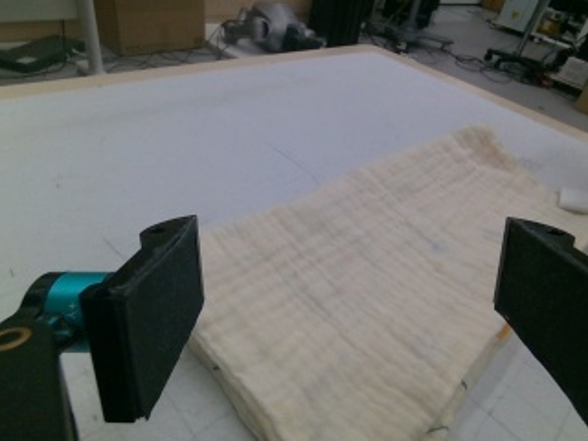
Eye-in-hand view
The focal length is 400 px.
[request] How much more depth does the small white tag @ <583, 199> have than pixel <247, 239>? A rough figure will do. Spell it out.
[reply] Seventy-four millimetres.
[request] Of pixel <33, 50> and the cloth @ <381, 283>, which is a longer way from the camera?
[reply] Pixel <33, 50>.
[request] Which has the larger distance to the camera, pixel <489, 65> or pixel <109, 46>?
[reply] Pixel <489, 65>.
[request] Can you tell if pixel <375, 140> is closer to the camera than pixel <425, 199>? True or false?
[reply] False.
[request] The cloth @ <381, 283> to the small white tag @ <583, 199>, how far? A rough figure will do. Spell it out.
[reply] One hundred ninety-six millimetres.
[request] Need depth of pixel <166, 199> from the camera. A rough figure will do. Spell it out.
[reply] Two hundred forty-seven millimetres.
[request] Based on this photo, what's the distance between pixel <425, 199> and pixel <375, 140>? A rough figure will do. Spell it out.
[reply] Ninety-one millimetres.
